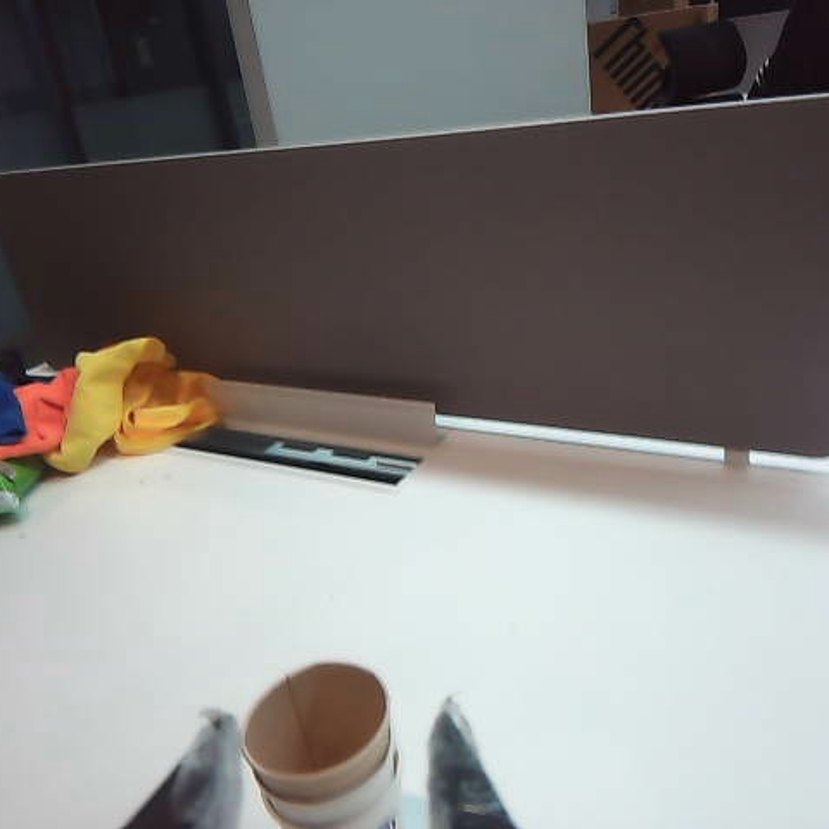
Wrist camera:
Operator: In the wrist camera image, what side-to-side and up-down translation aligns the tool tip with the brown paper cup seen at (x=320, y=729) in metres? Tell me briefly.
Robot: Jog 0.047 metres to the left and 0.299 metres down.
